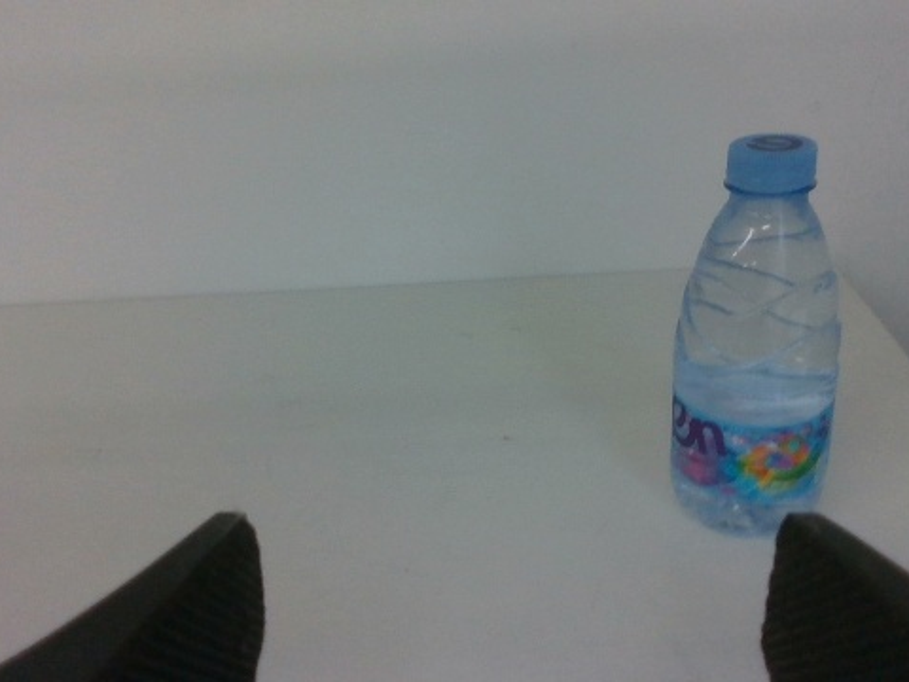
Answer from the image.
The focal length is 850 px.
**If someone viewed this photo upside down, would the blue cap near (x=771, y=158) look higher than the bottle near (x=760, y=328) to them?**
no

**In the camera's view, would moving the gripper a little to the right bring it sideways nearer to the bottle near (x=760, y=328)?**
yes

